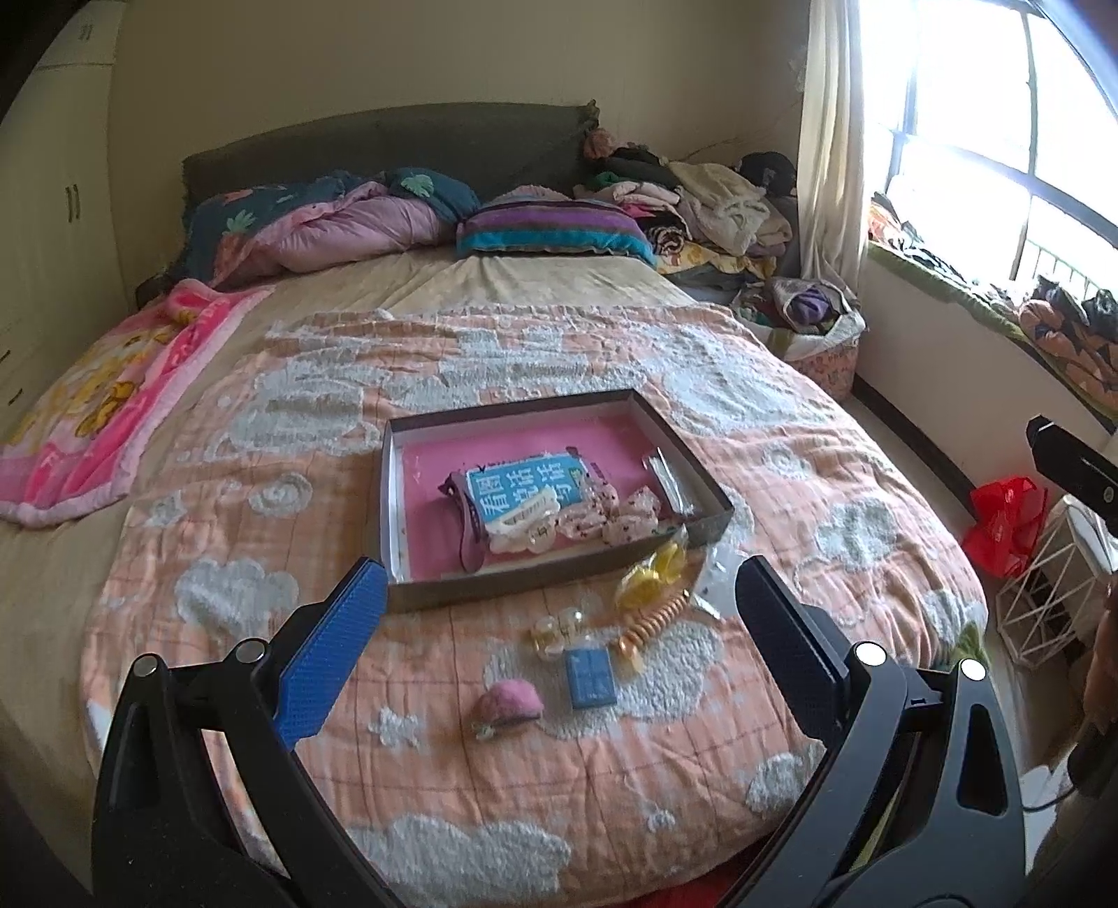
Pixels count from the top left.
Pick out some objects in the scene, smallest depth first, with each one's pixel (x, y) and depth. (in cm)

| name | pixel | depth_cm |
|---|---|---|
| pink plush toy | [513, 703] | 23.7 |
| shallow gray box | [387, 535] | 33.9 |
| blue packaging card | [496, 490] | 41.9 |
| striped pillow | [522, 224] | 116.8 |

